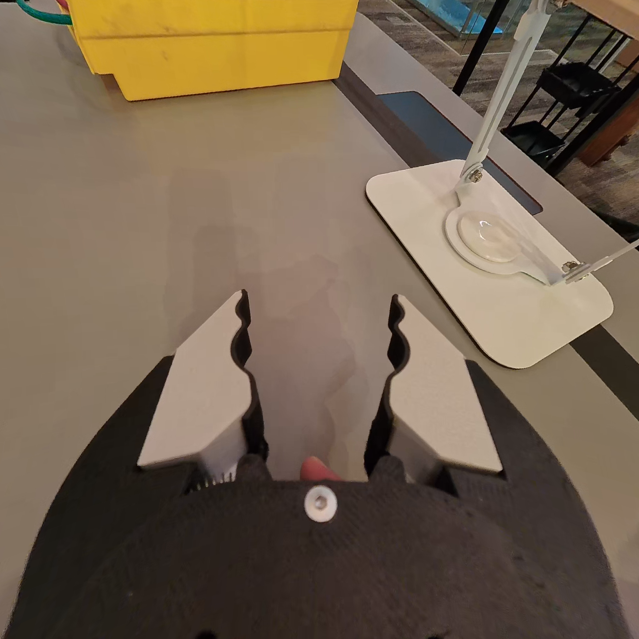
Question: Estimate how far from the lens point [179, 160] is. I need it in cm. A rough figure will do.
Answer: About 26 centimeters.

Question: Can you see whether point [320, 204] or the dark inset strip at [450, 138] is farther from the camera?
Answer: the dark inset strip at [450, 138]

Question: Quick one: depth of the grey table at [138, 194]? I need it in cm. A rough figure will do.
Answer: I'd estimate 23 centimeters.

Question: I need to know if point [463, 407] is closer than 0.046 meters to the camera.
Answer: No.

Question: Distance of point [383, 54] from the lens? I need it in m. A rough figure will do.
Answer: That's 0.43 meters.

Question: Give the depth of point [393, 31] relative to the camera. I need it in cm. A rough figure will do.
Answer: I'd say 240 centimeters.

